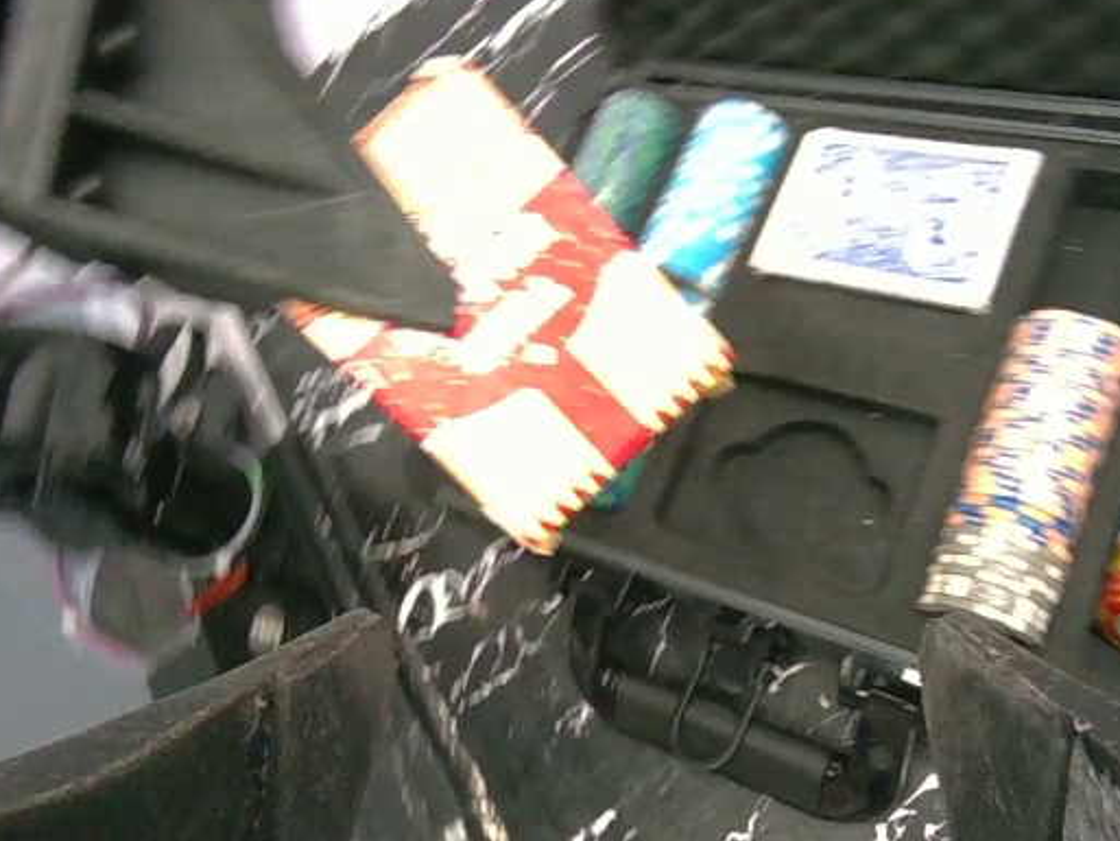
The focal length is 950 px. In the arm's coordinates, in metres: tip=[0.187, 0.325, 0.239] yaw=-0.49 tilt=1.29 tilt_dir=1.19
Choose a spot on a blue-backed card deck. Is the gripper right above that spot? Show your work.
Blue-backed card deck: pixel (894, 215)
Going straight down, the gripper lands at: (878, 785)
Offset right in the image: about 0.032 m
Offset up in the image: about 0.199 m
Image right, in the arm's axes = (cos(yaw), sin(yaw)) = (cos(-0.49), sin(-0.49)) = (0.882, -0.471)
Image up, in the arm's axes = (-sin(yaw), cos(yaw)) = (0.471, 0.882)
Move = offset right * image right + offset up * image up = 0.032 * (0.882, -0.471) + 0.199 * (0.471, 0.882) = (0.122, 0.160) m
Goal = tip + move = (0.187, 0.325) + (0.122, 0.160) = (0.309, 0.485) m
Length of the move = sqrt(0.122^2 + 0.160^2) = 0.201 m
Lined up (within 0.02 m)? 0.201 >= 0.02, so no
